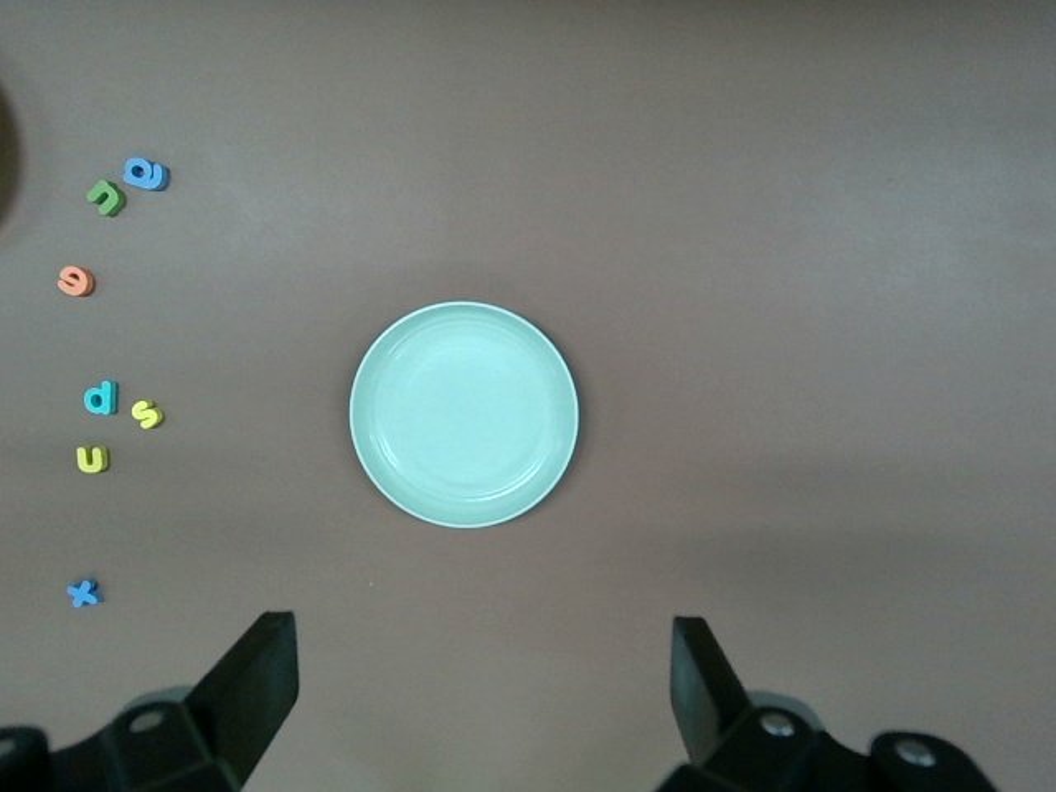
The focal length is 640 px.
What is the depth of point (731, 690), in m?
0.115
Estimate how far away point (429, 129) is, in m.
0.543
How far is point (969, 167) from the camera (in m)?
0.534
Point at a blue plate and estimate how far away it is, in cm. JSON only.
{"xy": [464, 408], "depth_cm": 57.3}
